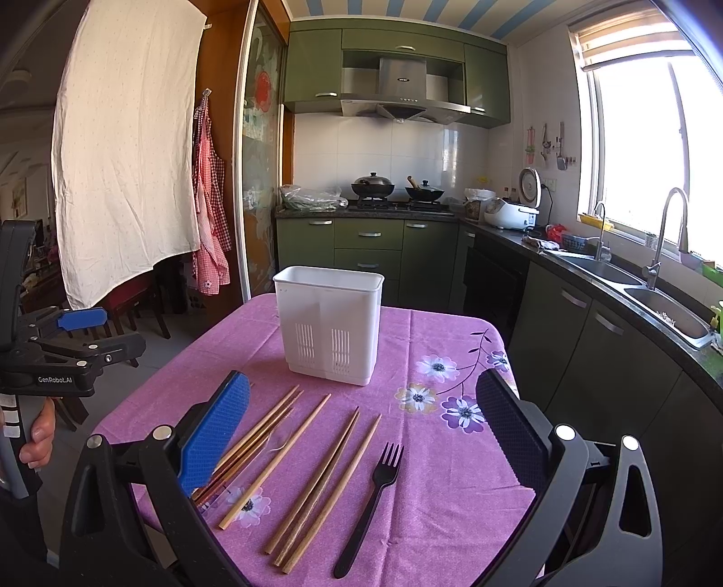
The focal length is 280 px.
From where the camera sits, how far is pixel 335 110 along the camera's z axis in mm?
1909

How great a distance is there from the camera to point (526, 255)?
102.0 cm

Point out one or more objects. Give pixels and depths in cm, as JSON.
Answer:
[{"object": "pink tablecloth", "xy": [443, 474], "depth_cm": 25.8}, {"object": "white slotted utensil holder", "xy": [332, 321], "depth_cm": 36.2}, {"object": "black plastic fork", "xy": [373, 501], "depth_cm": 22.8}]

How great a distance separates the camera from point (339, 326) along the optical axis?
36.3cm

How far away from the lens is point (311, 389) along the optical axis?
39.3 cm

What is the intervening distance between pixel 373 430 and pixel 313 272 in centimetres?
23.5

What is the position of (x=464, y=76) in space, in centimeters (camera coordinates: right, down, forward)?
(80.8, -169.5, 150.3)

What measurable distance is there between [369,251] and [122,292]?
1702mm

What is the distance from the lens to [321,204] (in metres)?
1.863

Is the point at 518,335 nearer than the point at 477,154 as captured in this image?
Yes

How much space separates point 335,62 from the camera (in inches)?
58.37

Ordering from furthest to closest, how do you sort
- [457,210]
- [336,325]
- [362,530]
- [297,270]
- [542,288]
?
[457,210], [542,288], [297,270], [336,325], [362,530]

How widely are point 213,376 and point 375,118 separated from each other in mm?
2325

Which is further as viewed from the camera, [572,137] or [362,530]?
[572,137]

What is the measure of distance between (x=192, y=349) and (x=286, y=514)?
14.55 inches

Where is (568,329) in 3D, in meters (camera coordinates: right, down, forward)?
(0.717, 0.108, 0.750)

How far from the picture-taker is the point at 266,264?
1.738 metres

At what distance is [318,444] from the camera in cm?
30.1
